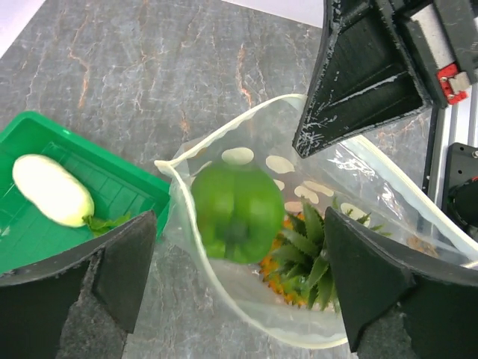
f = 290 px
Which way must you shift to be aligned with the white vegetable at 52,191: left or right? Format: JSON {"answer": "left"}
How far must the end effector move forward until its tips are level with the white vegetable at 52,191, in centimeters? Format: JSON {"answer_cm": 13.7}
